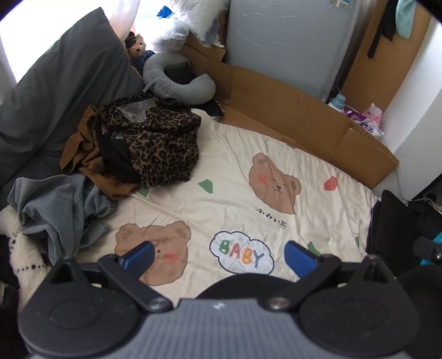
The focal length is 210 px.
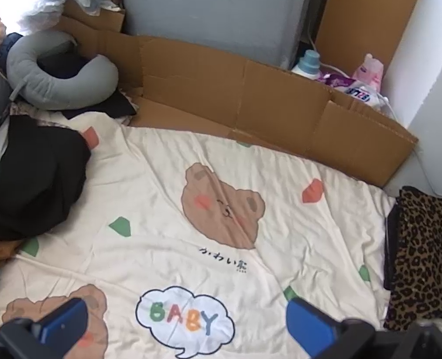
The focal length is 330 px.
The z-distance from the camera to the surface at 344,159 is 806 mm.
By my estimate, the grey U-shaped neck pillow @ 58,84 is 699 mm from the camera.
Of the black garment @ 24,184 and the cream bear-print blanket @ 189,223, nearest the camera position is the black garment.
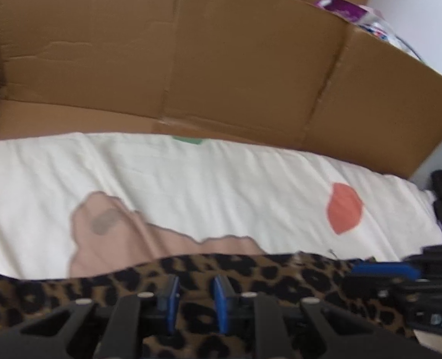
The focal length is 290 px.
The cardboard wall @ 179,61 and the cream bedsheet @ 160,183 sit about 177 mm from each other.
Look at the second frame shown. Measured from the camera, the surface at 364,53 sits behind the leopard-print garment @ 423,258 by 269 mm.
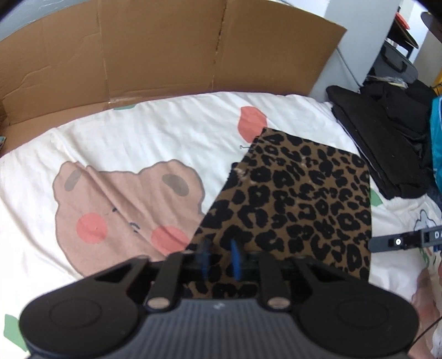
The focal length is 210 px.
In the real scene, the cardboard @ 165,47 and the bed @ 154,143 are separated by 186 mm, point to point.
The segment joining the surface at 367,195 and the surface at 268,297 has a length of 260 mm.
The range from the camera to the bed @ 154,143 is 264 mm.
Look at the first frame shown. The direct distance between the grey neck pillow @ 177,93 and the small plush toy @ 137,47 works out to 280 mm.
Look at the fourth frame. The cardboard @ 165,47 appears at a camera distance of 277 mm.
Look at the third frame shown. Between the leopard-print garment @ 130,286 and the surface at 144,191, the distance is 115 mm.
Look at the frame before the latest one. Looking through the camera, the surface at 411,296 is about 134 mm away.
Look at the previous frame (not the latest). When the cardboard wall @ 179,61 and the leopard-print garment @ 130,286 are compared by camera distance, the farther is the cardboard wall.
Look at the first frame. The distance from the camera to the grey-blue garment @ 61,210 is 404 mm.
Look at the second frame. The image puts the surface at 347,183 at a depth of 792 mm.
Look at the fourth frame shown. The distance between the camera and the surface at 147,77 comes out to 321 mm.
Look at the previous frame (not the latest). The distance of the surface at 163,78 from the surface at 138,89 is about 43 mm.
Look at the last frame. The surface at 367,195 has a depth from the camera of 232 mm.
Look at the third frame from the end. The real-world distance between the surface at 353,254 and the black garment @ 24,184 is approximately 712 mm.
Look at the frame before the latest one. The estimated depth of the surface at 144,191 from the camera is 282 mm.
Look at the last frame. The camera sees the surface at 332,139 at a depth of 327 mm.
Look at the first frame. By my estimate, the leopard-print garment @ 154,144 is 549 mm from the camera.
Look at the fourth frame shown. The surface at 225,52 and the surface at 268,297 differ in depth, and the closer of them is the surface at 268,297.
